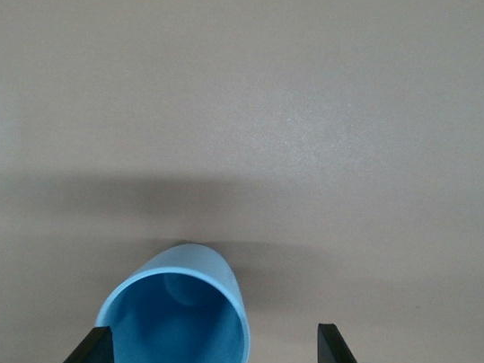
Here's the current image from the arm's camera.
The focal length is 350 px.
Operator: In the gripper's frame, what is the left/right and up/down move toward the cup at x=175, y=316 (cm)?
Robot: 3.4 cm left, then 3.2 cm down
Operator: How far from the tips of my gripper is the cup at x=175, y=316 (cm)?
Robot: about 9.9 cm
